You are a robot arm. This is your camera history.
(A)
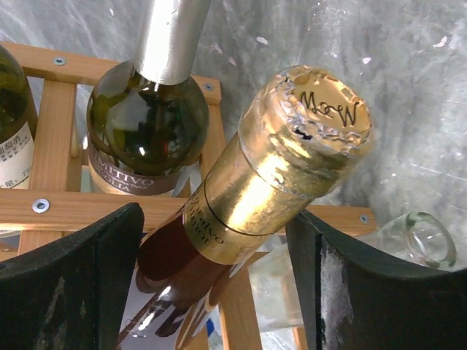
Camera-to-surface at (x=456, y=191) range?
19.3 centimeters
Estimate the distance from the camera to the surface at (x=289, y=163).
6.7 centimeters
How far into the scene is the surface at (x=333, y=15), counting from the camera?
17.3 centimeters
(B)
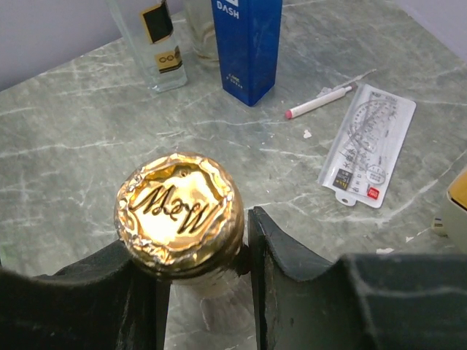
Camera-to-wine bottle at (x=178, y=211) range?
7.9 centimeters
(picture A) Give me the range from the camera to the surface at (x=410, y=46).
16.1 centimeters
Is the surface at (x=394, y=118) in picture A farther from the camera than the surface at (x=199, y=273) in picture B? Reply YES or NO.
YES
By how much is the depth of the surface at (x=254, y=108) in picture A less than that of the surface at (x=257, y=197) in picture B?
33.7 centimeters
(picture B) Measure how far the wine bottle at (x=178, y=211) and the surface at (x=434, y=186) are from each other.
41.6 centimeters
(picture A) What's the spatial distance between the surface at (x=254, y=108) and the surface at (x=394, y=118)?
15.0 centimeters
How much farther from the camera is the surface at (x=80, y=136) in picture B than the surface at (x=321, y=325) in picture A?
36.3 centimeters
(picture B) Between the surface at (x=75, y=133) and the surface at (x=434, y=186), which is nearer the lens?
the surface at (x=434, y=186)
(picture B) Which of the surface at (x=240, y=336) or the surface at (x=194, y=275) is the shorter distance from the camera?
the surface at (x=194, y=275)
